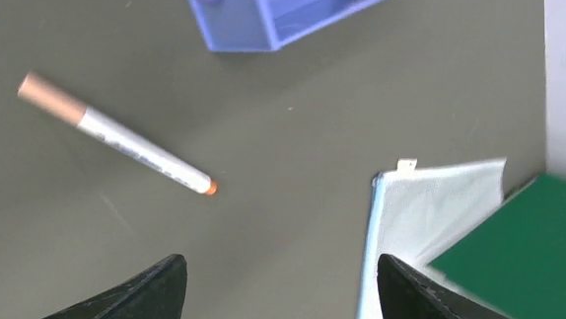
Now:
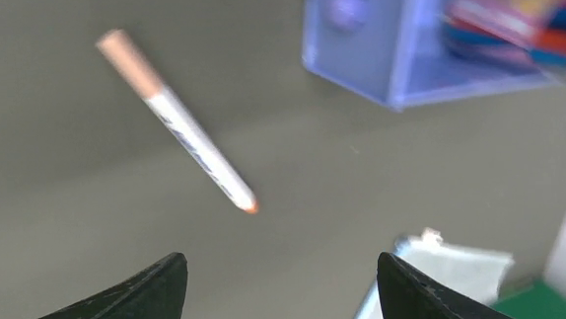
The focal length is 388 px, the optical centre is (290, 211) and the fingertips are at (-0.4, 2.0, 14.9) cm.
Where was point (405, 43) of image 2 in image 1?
out of view
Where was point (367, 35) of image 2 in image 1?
out of view
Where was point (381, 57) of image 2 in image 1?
[248, 10]
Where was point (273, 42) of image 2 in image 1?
[171, 39]
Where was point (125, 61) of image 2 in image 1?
[44, 97]
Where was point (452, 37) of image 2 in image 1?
out of view
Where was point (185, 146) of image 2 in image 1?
[128, 154]
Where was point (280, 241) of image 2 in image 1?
[256, 213]
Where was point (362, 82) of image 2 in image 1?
[250, 40]
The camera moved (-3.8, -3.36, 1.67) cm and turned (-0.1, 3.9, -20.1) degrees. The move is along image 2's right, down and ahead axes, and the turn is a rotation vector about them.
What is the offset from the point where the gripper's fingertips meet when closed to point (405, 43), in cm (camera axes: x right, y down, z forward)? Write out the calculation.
Match in image 1: out of view, so can't triangulate
Estimated depth ≈ 15.8 cm
Right of the camera = (x - centre x) × depth / focal length = (405 - 290) × 15.8 / 388 = 4.7 cm
Down from the camera = (y - centre y) × depth / focal length = (43 - 211) × 15.8 / 388 = -6.8 cm
From the fingertips = (right, down, depth) - fingertips = (4.7, -6.8, 15.8) - (-0.4, 2.0, 14.9) = (5.1, -8.8, 0.9) cm
If I closed now, would that point be between the fingertips? no
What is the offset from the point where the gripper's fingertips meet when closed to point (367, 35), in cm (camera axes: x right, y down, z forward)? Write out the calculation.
Match in image 1: out of view, so can't triangulate
Estimated depth ≈ 17.5 cm
Right of the camera = (x - centre x) × depth / focal length = (367 - 290) × 17.5 / 388 = 3.5 cm
Down from the camera = (y - centre y) × depth / focal length = (35 - 211) × 17.5 / 388 = -7.9 cm
From the fingertips = (right, down, depth) - fingertips = (3.5, -7.9, 17.5) - (-0.4, 2.0, 14.9) = (3.9, -9.9, 2.6) cm
If I closed now, would that point be between the fingertips? no
